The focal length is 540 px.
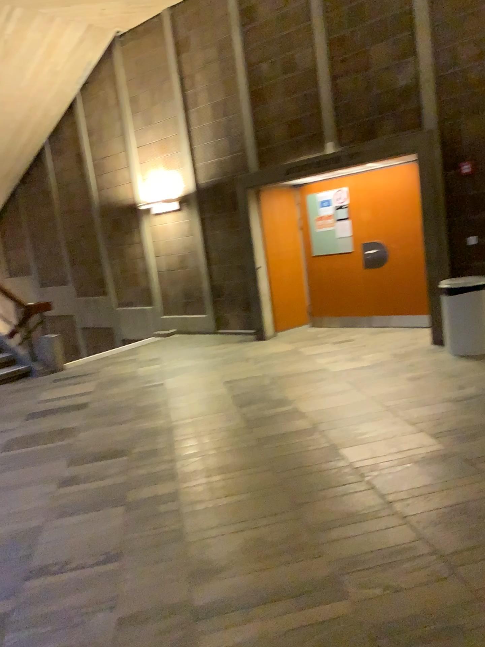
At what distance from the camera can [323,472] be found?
320cm

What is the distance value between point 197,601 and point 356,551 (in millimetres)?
731

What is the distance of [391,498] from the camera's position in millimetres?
2811

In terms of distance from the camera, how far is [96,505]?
10.3 ft

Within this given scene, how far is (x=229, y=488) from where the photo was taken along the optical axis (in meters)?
3.16

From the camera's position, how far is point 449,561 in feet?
7.37

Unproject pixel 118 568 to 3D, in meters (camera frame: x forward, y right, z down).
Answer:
(2.49, -0.57, 1.17)

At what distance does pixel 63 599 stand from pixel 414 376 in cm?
353

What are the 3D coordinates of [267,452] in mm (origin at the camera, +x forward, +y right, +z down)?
(3602, 177, 913)

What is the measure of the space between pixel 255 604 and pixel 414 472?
52.6 inches

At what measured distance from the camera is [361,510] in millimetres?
2727

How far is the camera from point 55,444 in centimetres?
425

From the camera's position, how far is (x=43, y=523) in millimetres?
3014

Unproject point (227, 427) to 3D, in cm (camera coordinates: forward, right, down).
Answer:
(417, -11, 86)

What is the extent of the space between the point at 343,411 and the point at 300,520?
5.25 feet

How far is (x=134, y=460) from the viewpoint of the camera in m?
3.76
